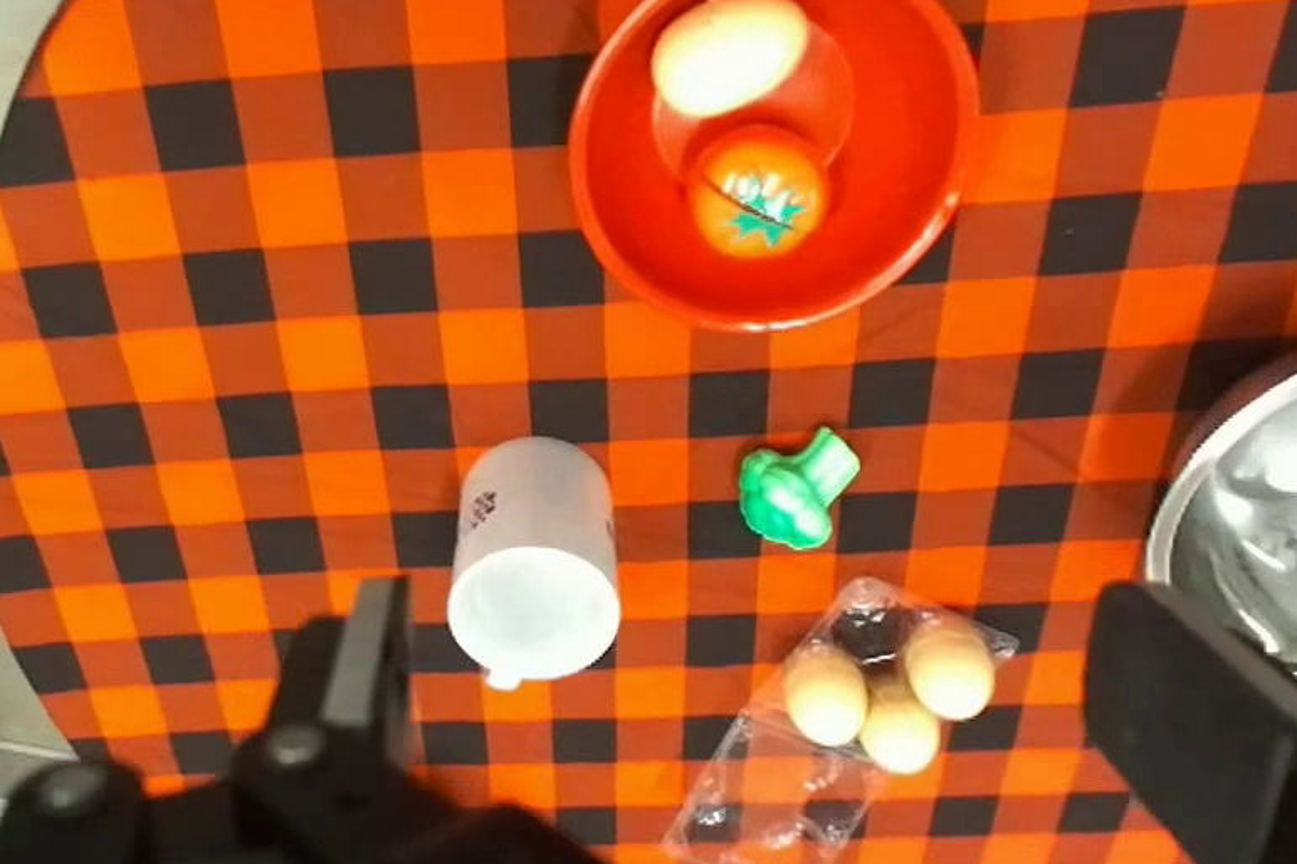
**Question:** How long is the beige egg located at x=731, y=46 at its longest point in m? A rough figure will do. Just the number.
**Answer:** 0.06

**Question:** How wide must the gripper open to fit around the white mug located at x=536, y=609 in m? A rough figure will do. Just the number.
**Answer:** 0.08

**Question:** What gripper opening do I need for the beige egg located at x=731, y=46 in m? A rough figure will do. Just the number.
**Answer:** 0.04

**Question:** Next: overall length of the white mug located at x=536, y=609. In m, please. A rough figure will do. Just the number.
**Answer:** 0.13

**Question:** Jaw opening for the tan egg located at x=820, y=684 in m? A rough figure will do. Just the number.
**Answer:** 0.04

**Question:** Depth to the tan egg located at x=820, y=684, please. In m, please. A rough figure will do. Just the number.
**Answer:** 0.69

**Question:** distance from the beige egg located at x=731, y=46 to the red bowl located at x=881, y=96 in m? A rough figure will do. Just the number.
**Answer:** 0.08

